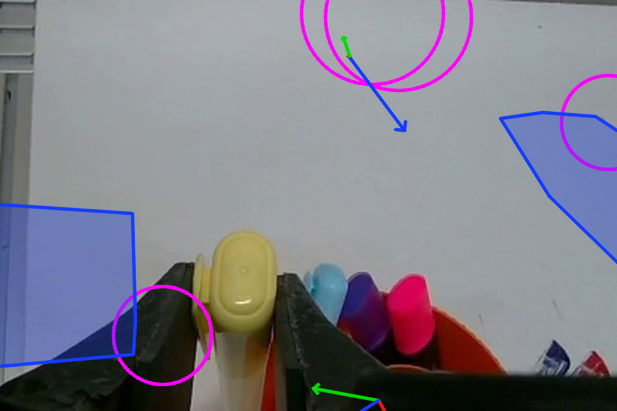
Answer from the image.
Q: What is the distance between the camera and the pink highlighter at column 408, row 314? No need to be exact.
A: ~282 mm.
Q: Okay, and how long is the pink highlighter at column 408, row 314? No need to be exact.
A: ~40 mm.
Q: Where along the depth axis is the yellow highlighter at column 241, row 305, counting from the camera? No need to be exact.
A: ~124 mm.
